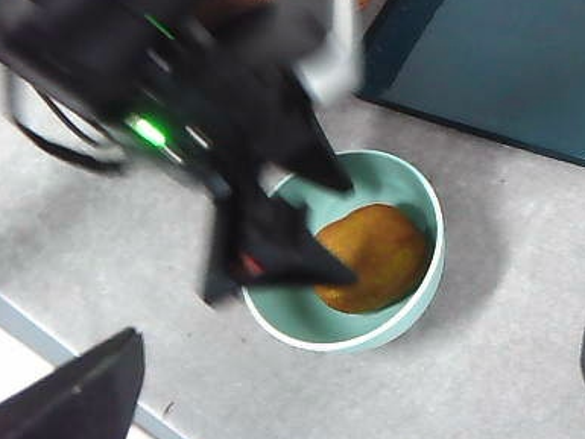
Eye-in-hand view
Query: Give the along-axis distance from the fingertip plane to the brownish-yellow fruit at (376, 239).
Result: About 23.9 cm, forward only.
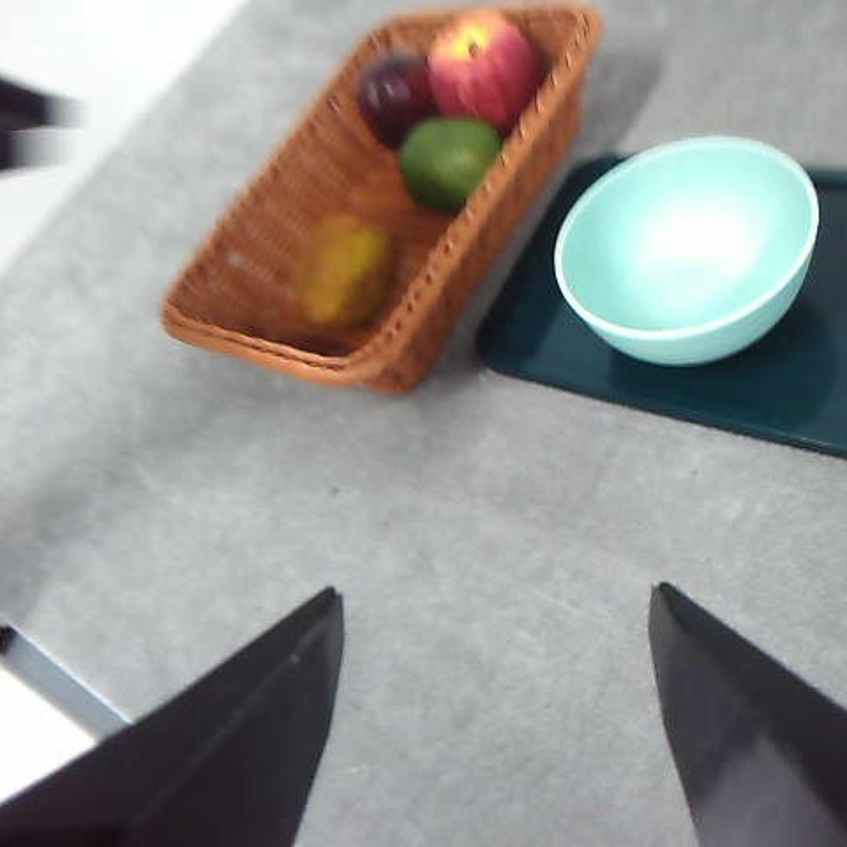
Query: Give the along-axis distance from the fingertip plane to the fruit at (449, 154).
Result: About 39.0 cm, forward only.
